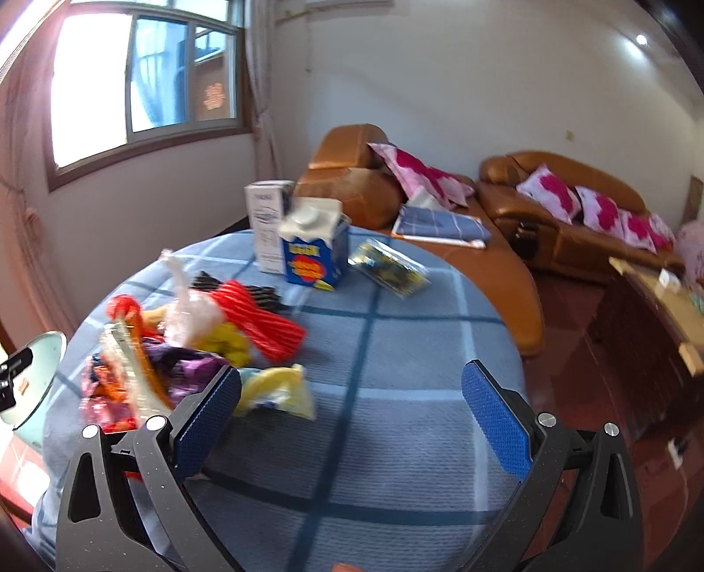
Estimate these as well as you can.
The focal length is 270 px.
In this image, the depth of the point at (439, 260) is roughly 402 millimetres.
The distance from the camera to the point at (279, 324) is 255 millimetres.
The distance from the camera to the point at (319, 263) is 343 millimetres.
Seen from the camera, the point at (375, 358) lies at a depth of 250 millimetres.
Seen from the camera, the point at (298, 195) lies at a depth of 1147 millimetres.
